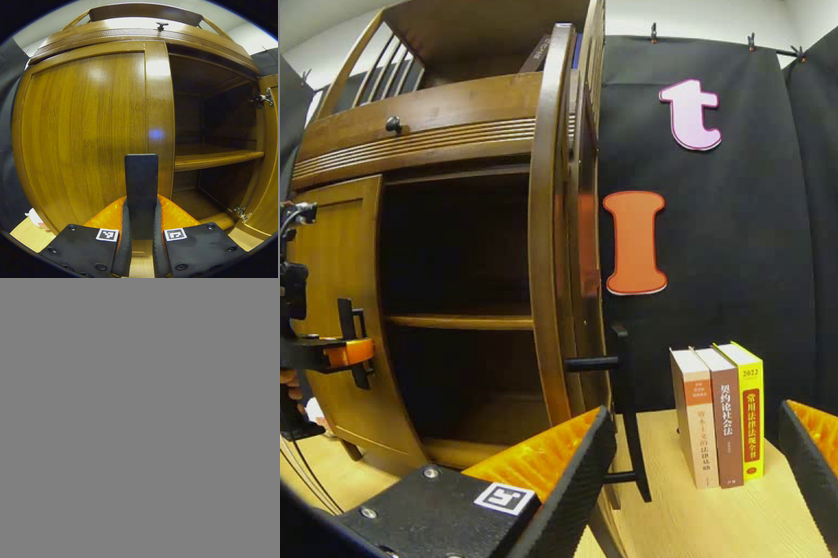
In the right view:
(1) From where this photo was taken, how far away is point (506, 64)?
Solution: 852 mm
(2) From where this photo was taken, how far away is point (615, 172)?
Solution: 921 mm
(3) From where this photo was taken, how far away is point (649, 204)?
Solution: 903 mm
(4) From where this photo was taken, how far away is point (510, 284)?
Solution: 860 mm
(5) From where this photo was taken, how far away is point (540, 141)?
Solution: 145 mm
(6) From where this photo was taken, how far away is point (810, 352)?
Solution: 814 mm
